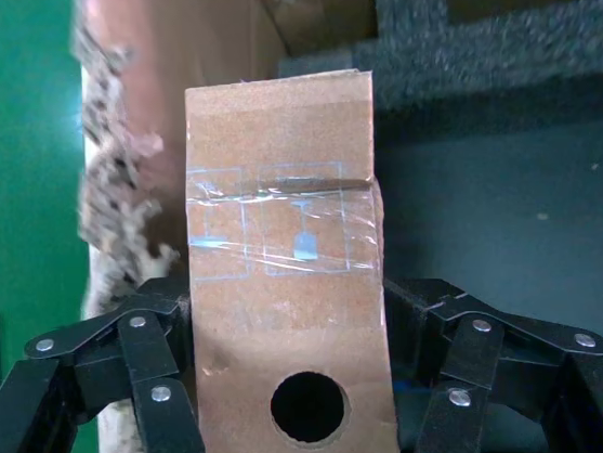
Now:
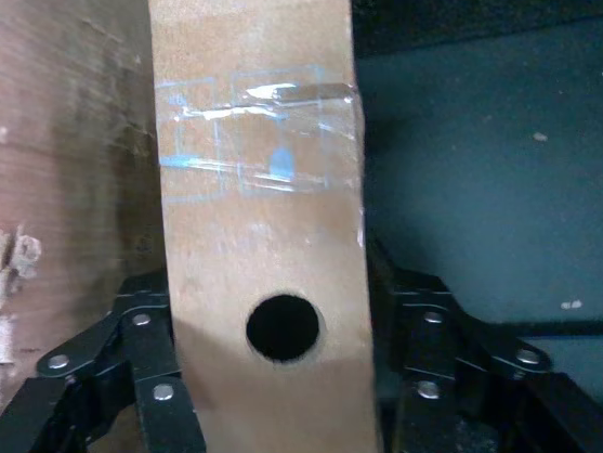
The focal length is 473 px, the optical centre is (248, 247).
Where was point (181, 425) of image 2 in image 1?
on the gripper
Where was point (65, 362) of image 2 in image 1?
on the gripper
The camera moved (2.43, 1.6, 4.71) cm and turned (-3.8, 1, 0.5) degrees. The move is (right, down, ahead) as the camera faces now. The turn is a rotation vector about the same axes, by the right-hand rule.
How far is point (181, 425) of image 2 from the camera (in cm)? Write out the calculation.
In image 1: it moves with the camera, so can't triangulate
Estimated depth ~ 8.7 cm
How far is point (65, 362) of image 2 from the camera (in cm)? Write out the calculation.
In image 1: it moves with the camera, so can't triangulate
Estimated depth ~ 10.7 cm
